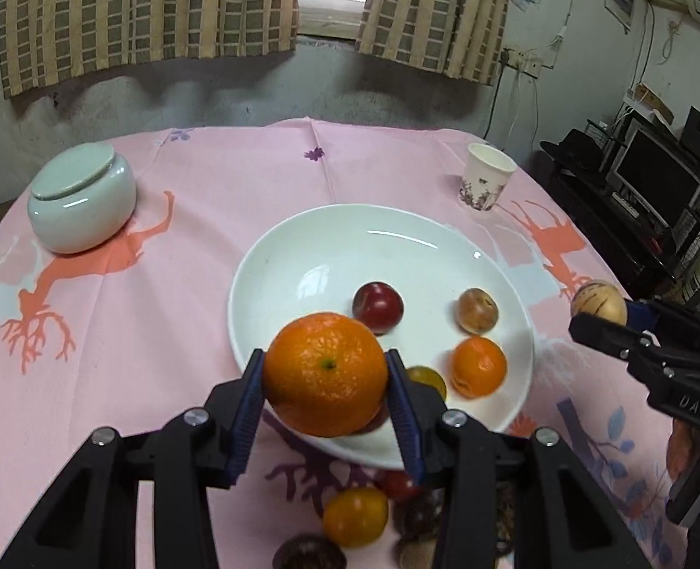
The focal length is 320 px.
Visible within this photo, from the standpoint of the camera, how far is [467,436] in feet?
0.23

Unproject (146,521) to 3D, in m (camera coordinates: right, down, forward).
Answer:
(-0.124, 0.154, 0.132)

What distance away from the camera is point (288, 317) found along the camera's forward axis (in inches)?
10.09

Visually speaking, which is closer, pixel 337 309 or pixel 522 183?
pixel 337 309

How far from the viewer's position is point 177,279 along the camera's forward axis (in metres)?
0.26

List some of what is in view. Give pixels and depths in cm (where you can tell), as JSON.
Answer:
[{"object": "white plate", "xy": [324, 245], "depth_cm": 30.8}, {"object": "paper cup", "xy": [486, 177], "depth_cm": 37.4}, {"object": "red plum", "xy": [378, 306], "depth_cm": 23.9}, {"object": "yellow fruit", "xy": [424, 380]}, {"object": "pale lidded jar", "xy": [81, 198], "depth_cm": 22.3}, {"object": "brownish fruit", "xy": [478, 309], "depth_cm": 25.9}]

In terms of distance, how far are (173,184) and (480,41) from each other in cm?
90.4

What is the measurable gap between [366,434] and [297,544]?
0.283ft

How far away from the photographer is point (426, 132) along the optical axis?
585mm

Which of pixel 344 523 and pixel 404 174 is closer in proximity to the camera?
pixel 344 523

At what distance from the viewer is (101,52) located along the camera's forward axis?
1.641 feet

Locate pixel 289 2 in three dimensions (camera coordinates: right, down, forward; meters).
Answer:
(-0.139, -0.727, 0.586)

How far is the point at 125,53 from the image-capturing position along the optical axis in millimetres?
529

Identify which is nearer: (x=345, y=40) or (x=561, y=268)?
(x=561, y=268)

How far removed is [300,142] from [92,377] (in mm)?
417

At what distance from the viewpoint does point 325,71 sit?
0.81 metres

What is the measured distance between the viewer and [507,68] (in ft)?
2.90

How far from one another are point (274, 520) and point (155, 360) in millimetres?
144
